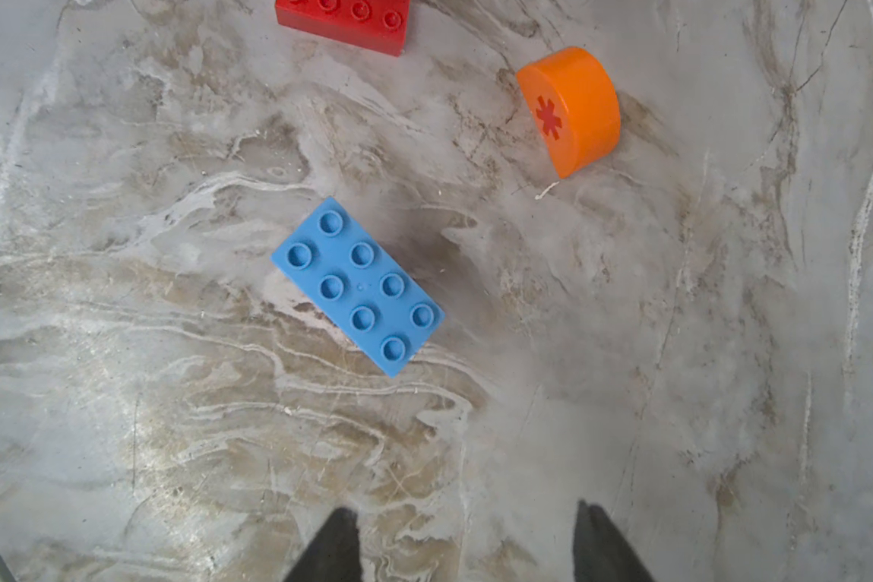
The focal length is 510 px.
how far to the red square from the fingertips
That's about 23.7 centimeters.
